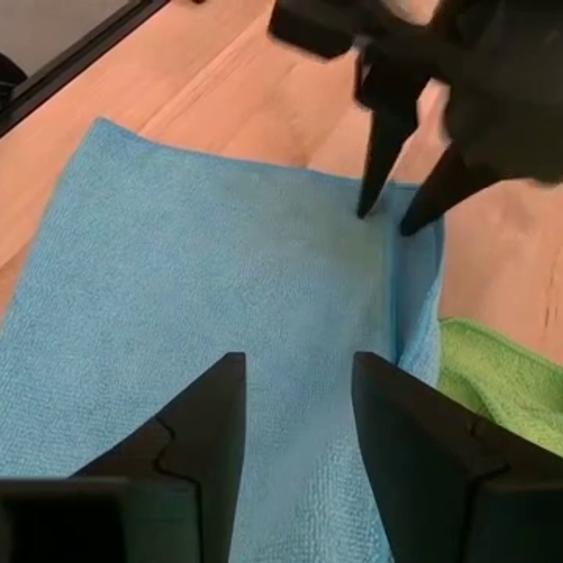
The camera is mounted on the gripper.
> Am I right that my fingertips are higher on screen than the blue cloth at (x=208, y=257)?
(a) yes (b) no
(b)
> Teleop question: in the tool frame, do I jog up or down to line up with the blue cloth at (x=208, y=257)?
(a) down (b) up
(a)
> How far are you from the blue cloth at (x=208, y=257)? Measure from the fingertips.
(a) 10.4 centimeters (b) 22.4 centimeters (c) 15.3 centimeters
(c)
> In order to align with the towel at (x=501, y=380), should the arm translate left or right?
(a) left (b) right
(b)
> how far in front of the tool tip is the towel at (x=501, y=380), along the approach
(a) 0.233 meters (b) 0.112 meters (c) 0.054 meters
(b)
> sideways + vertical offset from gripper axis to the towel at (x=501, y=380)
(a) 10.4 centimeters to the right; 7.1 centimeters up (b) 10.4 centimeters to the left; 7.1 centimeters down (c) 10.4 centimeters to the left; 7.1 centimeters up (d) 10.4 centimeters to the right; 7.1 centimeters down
(d)
